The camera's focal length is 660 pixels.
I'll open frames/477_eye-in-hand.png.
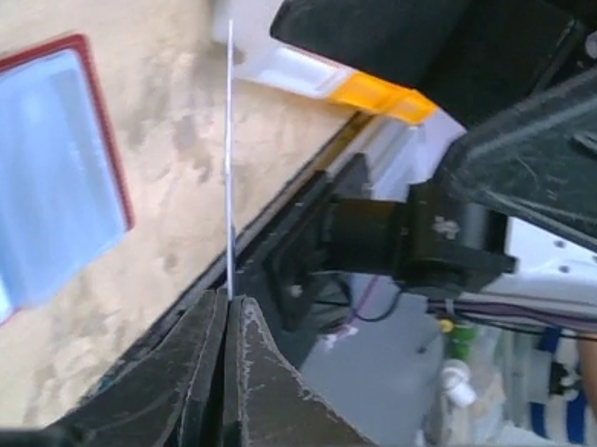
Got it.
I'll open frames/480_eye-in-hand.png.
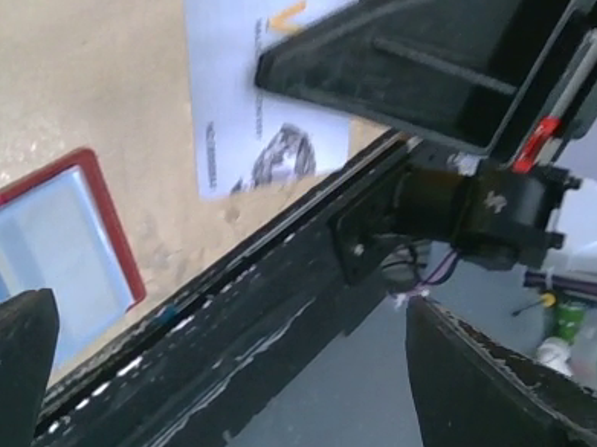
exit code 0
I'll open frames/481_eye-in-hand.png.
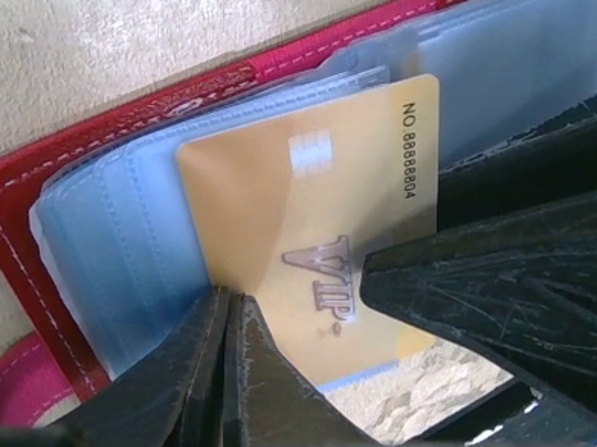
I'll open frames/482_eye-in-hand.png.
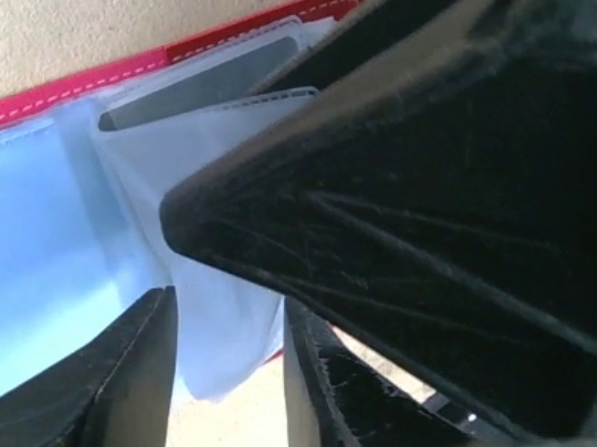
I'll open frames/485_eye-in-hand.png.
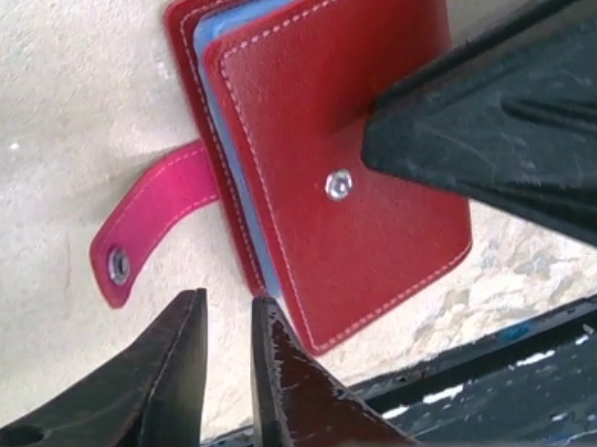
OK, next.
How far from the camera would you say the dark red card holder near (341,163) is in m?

0.176 meters

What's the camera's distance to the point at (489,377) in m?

0.294 meters

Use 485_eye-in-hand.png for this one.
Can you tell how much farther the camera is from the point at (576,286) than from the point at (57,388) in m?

0.067 meters

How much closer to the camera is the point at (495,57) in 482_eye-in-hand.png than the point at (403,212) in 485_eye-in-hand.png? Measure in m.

0.120 meters

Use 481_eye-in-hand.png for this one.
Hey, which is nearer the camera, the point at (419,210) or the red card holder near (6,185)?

the red card holder near (6,185)

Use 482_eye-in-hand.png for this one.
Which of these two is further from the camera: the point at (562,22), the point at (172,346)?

the point at (172,346)

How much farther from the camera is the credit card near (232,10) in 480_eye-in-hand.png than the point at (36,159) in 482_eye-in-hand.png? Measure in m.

0.032 meters

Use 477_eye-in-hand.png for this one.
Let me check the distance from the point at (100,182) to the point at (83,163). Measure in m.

0.015 meters

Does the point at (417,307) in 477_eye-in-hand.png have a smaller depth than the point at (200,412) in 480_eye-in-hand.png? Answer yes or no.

no

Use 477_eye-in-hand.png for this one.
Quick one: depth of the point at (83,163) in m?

0.302 meters

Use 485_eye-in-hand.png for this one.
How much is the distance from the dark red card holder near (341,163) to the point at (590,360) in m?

0.201 meters

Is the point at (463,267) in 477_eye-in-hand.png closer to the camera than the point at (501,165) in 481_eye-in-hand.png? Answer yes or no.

no

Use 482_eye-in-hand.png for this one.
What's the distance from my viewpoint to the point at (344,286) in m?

0.113 meters

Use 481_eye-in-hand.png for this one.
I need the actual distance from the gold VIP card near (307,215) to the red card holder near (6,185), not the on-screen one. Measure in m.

0.060 meters

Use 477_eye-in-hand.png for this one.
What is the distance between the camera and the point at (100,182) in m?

0.314 meters

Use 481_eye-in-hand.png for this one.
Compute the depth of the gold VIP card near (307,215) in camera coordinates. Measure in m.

0.140 meters

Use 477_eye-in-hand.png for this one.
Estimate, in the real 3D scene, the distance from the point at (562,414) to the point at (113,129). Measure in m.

1.459 meters

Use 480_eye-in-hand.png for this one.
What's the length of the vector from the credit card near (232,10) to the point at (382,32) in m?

0.045 meters

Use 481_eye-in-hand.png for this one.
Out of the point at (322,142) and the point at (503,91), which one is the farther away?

the point at (503,91)

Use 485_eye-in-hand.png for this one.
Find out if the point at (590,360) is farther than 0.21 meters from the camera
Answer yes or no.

yes

